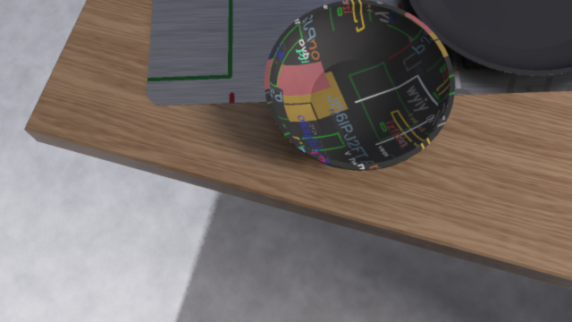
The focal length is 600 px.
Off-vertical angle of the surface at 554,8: 90°
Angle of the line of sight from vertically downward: 21°
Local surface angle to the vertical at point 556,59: 68°
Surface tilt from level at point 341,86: 0°
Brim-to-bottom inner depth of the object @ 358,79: 33 mm
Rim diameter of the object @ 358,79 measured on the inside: 135 mm
